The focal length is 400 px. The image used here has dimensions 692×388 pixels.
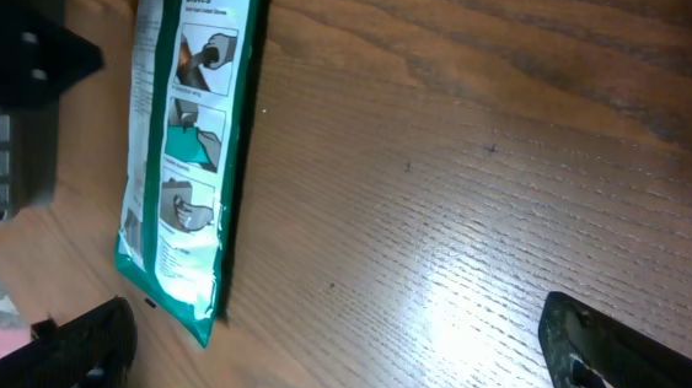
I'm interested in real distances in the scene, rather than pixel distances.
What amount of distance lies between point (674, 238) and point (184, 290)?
27.1 centimetres

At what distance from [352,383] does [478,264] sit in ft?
0.341

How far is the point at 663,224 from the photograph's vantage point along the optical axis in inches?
5.40

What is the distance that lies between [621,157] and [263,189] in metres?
0.180

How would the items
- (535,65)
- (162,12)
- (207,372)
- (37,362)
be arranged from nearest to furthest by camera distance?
(37,362), (535,65), (162,12), (207,372)

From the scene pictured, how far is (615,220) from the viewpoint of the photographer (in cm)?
14.5

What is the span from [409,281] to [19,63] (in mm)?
244

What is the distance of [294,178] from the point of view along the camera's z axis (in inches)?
9.04

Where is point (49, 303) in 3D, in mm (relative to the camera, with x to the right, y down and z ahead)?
(-376, 140, 490)

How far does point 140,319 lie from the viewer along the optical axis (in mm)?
356

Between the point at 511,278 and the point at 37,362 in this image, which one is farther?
the point at 511,278

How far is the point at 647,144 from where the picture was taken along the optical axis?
137 millimetres

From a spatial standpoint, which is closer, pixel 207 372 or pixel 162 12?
pixel 162 12

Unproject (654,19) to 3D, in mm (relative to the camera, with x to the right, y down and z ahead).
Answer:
(101, -57, 132)

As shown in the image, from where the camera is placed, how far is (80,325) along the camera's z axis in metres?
0.075

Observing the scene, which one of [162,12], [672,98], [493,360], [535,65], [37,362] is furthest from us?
[162,12]

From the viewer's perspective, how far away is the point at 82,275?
1.384ft

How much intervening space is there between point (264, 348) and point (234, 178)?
113mm

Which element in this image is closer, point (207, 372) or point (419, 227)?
point (419, 227)

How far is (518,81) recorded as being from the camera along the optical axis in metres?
0.157

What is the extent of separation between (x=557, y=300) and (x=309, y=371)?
0.185 m

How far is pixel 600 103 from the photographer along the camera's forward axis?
14.3 centimetres

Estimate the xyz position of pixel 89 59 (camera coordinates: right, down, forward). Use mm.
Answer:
(-178, -93, 265)
